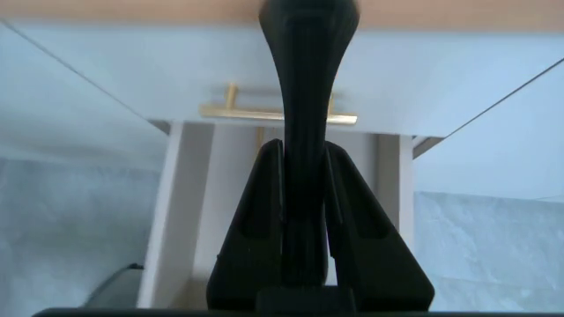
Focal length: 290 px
[request] Tell me the distance from the viewpoint to the spot at (469, 302).
[reply] about 79.4 cm
[request] Tell me the distance from the viewpoint to the spot at (529, 216).
[reply] about 80.2 cm
[request] Tell me the distance from the viewpoint to the spot at (81, 246).
[reply] about 89.3 cm
[request] Tell me the distance from the viewpoint to the spot at (198, 248).
[reply] about 51.6 cm
